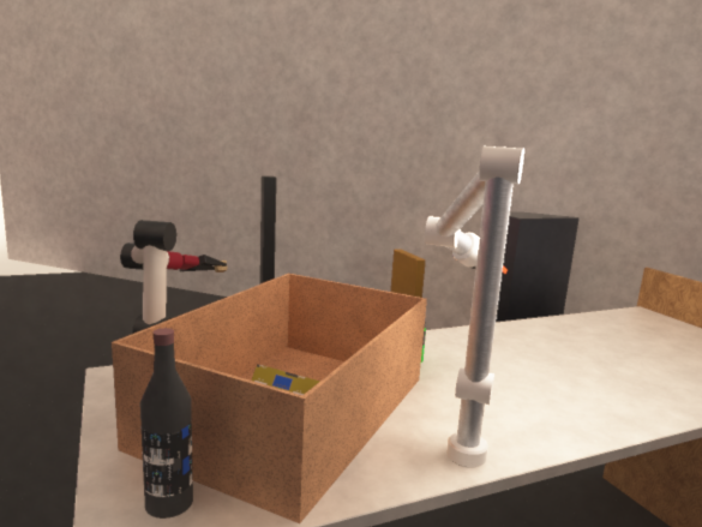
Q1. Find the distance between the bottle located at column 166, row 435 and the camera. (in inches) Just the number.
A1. 31.9

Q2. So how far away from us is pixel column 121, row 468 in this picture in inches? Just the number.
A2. 37.7

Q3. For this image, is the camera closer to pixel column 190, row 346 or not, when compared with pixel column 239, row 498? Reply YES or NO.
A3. NO

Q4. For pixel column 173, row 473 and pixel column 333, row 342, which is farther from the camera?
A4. pixel column 333, row 342

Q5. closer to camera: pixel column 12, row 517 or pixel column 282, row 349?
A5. pixel column 282, row 349

